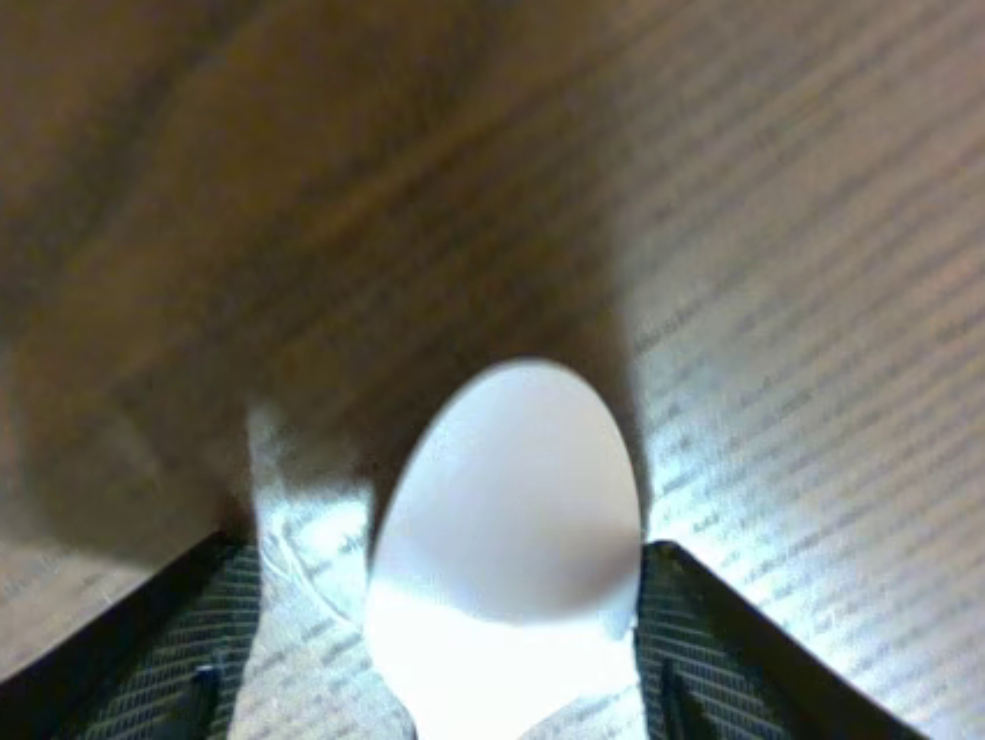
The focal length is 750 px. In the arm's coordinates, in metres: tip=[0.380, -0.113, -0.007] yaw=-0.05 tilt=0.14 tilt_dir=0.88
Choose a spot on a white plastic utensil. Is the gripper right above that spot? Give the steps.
White plastic utensil: at (502, 588)
Spot straight below the gripper: (440, 596)
Gap right in the picture ≈ 0.008 m
Gap up in the picture ≈ 0.001 m
Picture right, in the arm's axes = (cos(yaw), sin(yaw)) = (cos(-0.05), sin(-0.05)) = (0.999, -0.050)
Picture up, in the arm's axes = (-sin(yaw), cos(yaw)) = (0.050, 0.999)
Move = gap right × picture right + gap up × picture up = 0.008 × (0.999, -0.050) + 0.001 × (0.050, 0.999) = (0.008, 0.001) m
Goal = tip + move = (0.380, -0.113) + (0.008, 0.001) = (0.388, -0.112) m
Distance to move = √(0.008² + 0.001²) = 0.008 m
Lined up (within 0.02 m)? 0.008 < 0.02, so yes
